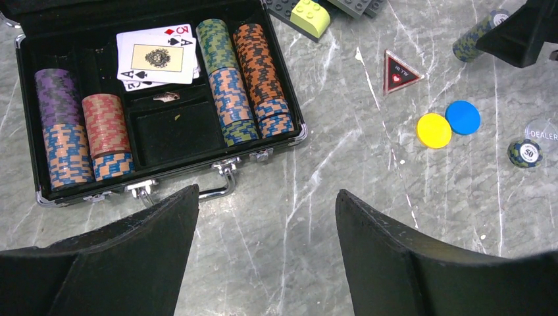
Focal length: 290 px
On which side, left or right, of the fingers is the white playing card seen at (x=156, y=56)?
Left
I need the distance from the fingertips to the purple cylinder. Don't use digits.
Thirty centimetres
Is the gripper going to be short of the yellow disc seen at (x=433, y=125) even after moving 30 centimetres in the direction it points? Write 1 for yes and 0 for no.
0
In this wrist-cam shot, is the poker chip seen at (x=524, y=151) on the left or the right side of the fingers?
Right
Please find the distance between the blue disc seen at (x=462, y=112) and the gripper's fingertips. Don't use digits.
Thirty-seven centimetres
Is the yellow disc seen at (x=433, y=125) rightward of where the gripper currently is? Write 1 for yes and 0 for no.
1
